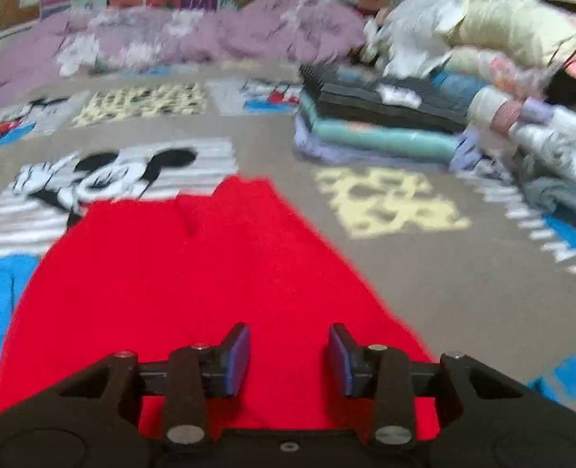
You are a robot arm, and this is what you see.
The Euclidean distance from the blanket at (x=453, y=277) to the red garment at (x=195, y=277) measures 7.8 inches.
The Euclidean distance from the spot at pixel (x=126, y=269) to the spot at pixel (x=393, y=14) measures 54.3 inches.
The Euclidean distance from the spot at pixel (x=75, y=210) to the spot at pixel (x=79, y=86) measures 31.2 inches.
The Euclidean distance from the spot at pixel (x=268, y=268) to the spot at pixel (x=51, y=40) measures 56.2 inches.
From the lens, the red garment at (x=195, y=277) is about 8.5 inches away.
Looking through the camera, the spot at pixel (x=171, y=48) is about 42.9 inches away.
